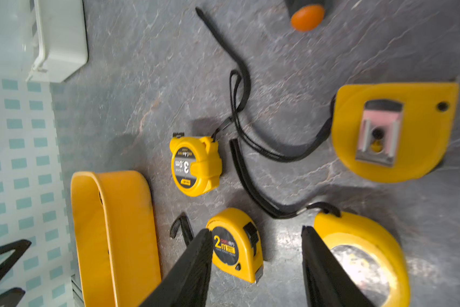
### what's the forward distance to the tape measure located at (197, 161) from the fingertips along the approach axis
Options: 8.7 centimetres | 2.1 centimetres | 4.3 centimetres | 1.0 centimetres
8.7 centimetres

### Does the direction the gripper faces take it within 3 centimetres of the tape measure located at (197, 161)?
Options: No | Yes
No

